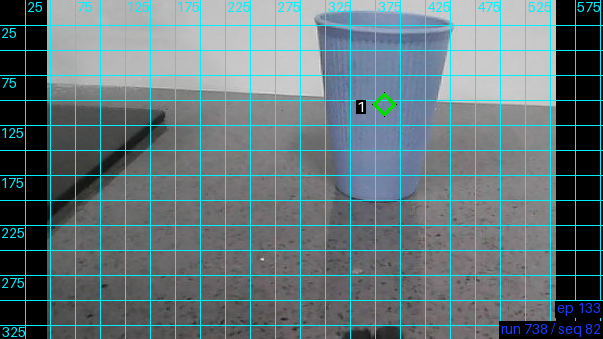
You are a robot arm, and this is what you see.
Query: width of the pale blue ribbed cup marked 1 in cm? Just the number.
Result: 6.6
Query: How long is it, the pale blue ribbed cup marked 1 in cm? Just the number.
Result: 12.2
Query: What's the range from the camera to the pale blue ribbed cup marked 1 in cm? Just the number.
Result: 29.8
